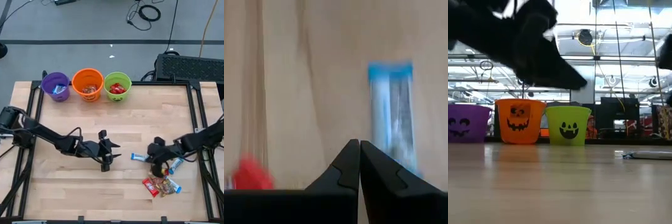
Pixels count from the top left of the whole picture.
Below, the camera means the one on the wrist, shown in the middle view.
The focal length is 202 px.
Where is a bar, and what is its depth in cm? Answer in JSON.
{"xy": [392, 112], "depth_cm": 15.0}
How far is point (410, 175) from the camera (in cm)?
6.8
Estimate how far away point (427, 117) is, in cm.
14.3
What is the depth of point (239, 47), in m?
0.207
